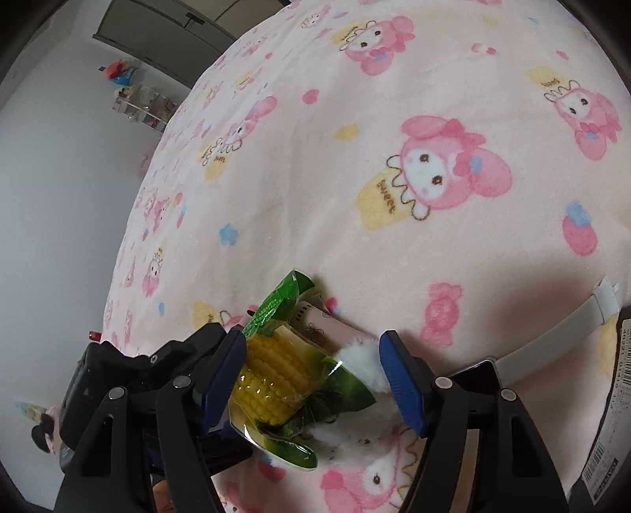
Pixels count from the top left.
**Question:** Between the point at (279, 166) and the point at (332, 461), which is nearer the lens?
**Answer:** the point at (332, 461)

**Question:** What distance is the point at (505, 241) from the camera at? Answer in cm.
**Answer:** ~9.4 centimeters

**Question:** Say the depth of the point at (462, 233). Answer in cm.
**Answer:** ~11.0 centimeters

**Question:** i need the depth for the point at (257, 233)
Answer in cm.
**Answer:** ~19.0 centimeters

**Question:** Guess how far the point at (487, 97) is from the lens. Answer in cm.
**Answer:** ~10.4 centimeters

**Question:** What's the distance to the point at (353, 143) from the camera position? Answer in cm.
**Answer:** ~16.5 centimeters

